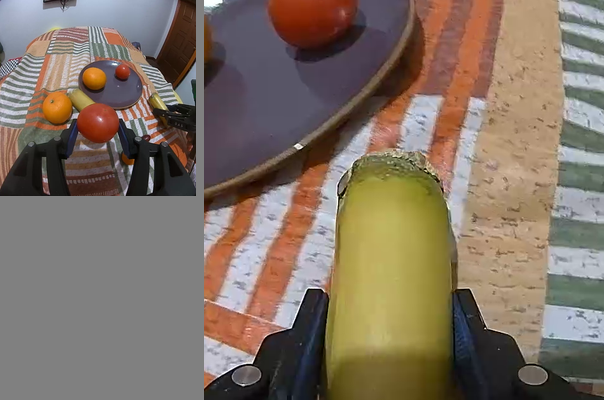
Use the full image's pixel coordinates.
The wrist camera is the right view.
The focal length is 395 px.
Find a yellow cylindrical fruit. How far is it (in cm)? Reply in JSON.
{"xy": [389, 293], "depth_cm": 9.7}
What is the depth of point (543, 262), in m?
0.129
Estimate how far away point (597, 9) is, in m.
0.195
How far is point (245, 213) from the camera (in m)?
0.149
